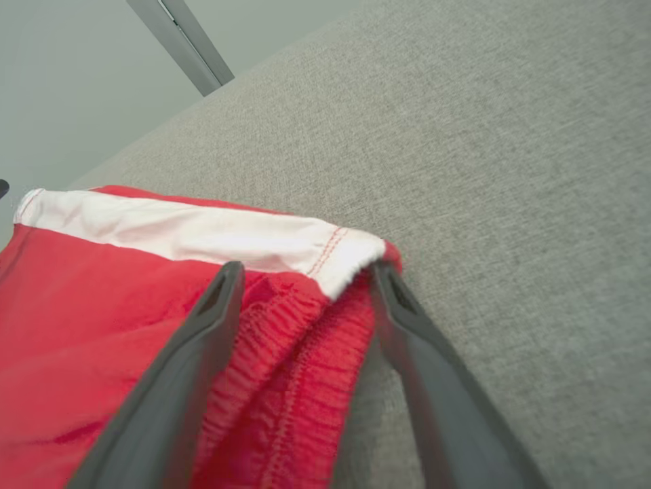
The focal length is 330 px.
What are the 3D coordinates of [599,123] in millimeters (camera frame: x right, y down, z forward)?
(88, -39, 113)

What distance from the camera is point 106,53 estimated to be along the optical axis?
0.493 m

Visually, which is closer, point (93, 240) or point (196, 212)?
point (196, 212)

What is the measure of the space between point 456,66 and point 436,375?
0.141 meters

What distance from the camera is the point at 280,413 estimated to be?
3.74 inches

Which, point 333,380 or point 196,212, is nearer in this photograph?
point 333,380

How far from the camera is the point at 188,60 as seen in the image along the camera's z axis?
1.743 ft

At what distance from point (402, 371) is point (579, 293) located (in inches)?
2.05

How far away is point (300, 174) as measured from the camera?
15.8 centimetres

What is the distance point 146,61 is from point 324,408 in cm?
61.7

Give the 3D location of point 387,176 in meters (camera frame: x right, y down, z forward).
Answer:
(0.025, -0.027, 0.136)

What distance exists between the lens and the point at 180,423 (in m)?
0.061

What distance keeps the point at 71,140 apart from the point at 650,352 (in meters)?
0.775

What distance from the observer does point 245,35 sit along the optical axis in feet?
1.745

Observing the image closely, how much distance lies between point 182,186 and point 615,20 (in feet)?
0.710

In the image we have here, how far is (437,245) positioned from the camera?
0.369 feet

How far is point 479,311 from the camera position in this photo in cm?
9.8

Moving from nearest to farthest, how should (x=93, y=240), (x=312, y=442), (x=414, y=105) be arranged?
(x=312, y=442) < (x=414, y=105) < (x=93, y=240)

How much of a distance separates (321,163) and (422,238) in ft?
0.207

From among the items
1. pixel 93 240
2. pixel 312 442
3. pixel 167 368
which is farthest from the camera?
pixel 93 240

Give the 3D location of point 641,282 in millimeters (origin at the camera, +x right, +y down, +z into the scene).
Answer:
(78, 9, 87)

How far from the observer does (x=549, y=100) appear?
12.5cm
